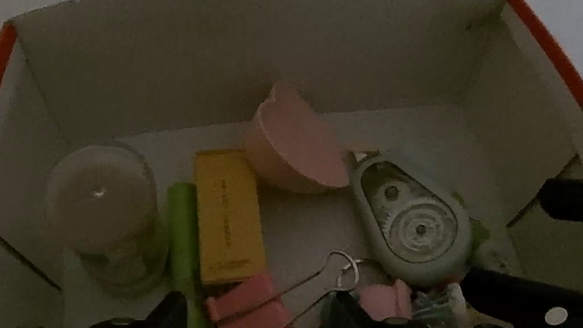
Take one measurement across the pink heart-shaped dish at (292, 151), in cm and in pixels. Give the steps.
Real size ≈ 5.7 cm
Edges: (255, 113), (335, 189)
Size in the image = sqrt((335 - 255)^2 + (189 - 113)^2) = 110 px
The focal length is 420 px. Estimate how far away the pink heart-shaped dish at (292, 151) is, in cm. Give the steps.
Distance from the camera = focal length * real size / size in the image = 420 * 5.7 / 110 = 21.8 cm
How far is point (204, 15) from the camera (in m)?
0.196
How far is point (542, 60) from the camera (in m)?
0.176
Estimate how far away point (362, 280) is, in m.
0.216
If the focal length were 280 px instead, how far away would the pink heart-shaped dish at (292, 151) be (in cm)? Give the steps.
Distance from the camera = focal length * real size / size in the image = 280 * 5.7 / 110 = 14.5 cm
